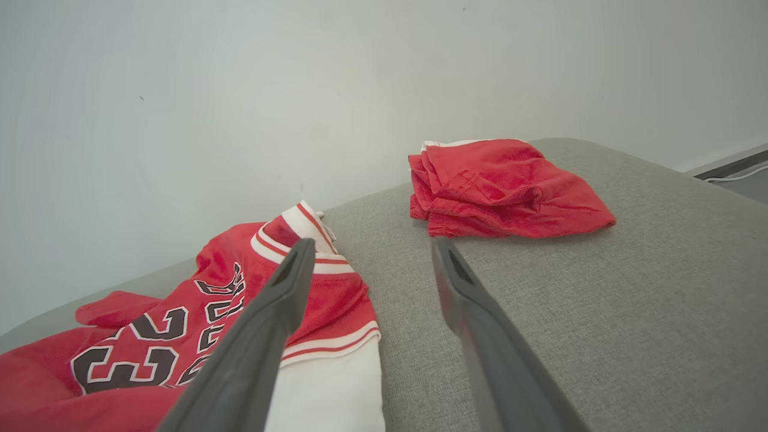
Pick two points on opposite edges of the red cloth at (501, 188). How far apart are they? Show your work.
True size ≈ 15.0 cm
Edges: (414, 188), (591, 188)
Apparent size = 591 − 414 = 177 px
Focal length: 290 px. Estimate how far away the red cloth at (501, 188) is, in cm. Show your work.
Depth = focal length × true size / apparent size = 290 × 15.0 / 177 = 24.6 cm
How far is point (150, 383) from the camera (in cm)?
21.2
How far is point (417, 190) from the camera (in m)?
0.289
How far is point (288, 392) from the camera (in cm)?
16.8
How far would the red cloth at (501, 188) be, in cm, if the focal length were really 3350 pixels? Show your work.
Depth = focal length × true size / apparent size = 3350 × 15.0 / 177 = 283.9 cm
